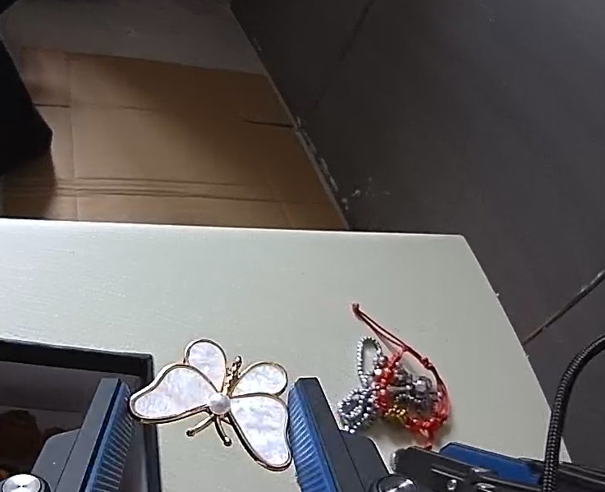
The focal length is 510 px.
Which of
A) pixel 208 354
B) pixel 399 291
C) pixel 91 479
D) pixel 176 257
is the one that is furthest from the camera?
pixel 399 291

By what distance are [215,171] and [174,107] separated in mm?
212

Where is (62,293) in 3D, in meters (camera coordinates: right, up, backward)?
(-0.113, -0.023, -0.219)

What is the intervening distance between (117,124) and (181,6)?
678 millimetres

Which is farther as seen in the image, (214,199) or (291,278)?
(214,199)

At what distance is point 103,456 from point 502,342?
315 millimetres

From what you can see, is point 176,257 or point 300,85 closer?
point 176,257

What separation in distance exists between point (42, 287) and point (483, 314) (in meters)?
0.289

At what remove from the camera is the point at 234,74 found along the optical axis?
1.285 m

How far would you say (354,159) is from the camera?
41.71 inches

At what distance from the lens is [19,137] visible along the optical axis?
0.703 m

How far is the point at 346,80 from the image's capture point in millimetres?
1071

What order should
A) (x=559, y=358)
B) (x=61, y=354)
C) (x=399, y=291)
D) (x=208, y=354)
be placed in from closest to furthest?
(x=208, y=354)
(x=61, y=354)
(x=399, y=291)
(x=559, y=358)

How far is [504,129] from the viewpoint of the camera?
738 millimetres

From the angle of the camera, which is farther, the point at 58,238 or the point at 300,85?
the point at 300,85

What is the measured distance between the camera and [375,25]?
0.987m

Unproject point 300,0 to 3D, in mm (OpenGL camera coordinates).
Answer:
(18, 636, -1210)

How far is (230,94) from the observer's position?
121.6 cm

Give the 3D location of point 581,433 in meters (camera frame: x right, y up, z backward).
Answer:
(0.401, -0.249, -0.594)

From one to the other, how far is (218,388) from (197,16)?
5.018 ft

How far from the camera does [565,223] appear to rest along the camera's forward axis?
25.54 inches

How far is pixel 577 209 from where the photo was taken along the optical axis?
2.072ft

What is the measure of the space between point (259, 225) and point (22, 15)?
87.9 centimetres
